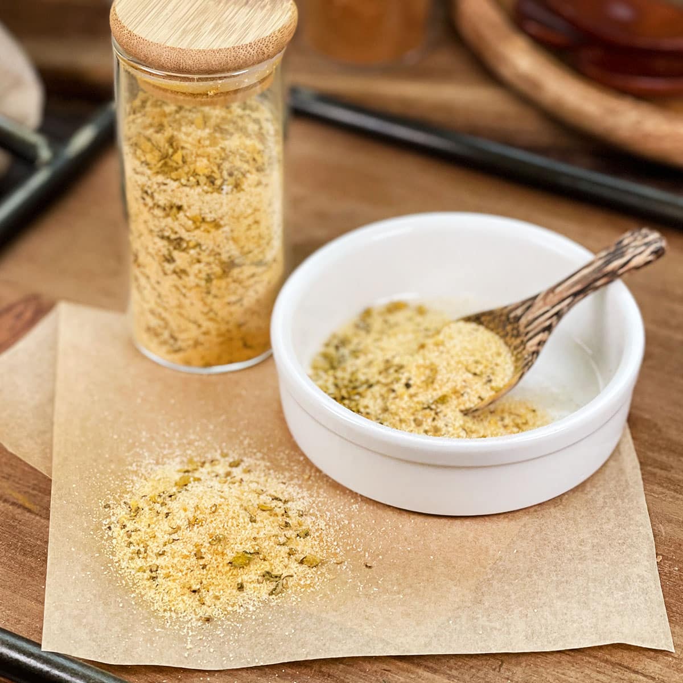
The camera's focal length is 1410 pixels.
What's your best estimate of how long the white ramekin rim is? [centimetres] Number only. 10.6
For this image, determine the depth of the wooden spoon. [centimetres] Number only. 44.9
